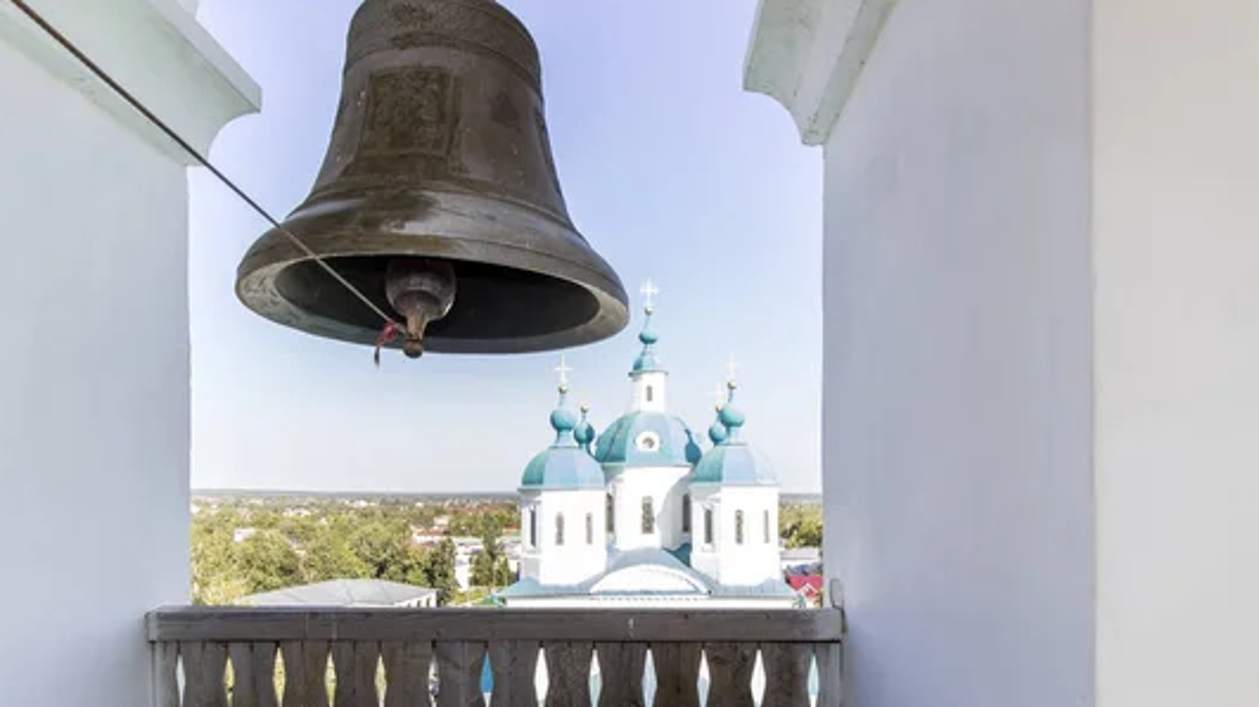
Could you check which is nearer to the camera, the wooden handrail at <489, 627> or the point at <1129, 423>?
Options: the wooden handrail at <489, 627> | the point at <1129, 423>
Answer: the point at <1129, 423>
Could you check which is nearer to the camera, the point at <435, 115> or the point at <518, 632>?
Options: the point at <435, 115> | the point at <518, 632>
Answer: the point at <435, 115>
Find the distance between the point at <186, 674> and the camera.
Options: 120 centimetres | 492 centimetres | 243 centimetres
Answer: 243 centimetres
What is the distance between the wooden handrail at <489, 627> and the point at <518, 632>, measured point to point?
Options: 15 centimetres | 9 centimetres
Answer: 9 centimetres
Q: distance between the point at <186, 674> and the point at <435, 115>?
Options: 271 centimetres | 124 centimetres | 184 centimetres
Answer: 184 centimetres
